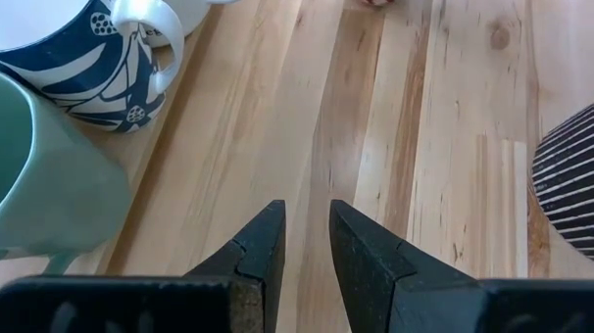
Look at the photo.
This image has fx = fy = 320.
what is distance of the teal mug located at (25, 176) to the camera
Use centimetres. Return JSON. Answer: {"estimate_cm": 13.0}
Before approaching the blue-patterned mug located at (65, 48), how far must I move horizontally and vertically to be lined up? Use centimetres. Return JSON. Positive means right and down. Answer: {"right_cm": -11.5, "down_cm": -5.4}
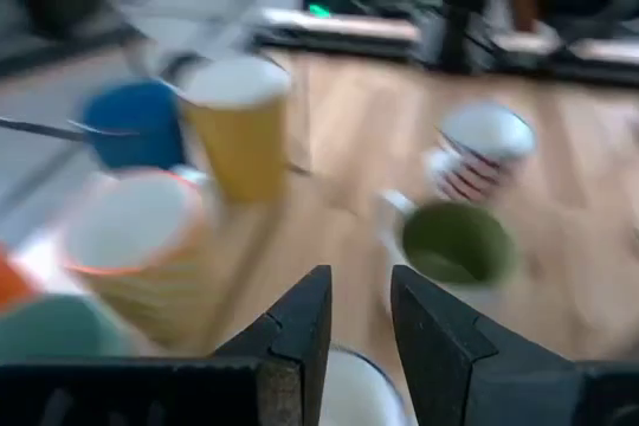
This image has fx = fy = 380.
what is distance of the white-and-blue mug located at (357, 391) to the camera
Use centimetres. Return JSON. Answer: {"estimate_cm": 21.1}
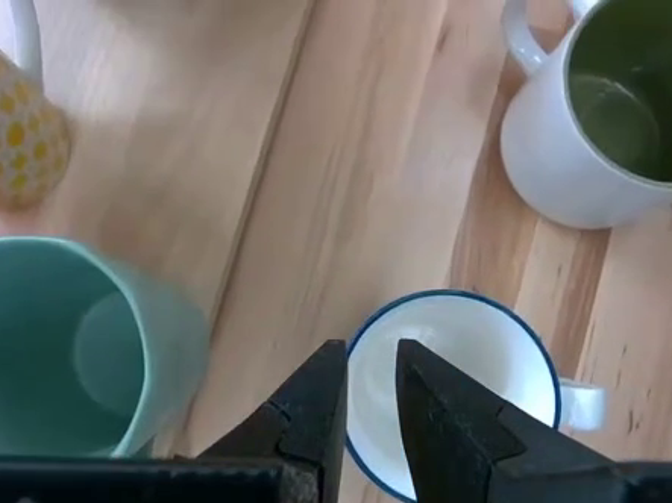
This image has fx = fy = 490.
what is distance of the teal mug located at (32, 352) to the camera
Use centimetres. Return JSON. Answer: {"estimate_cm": 21.3}
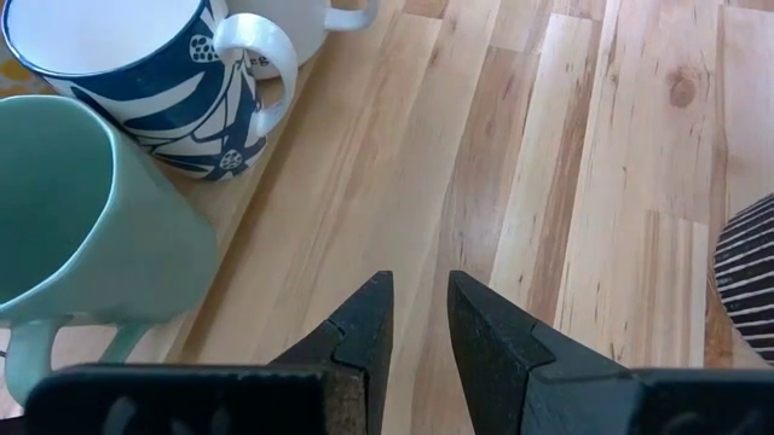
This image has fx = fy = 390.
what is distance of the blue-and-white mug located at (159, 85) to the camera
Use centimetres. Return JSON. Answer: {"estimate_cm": 15.8}
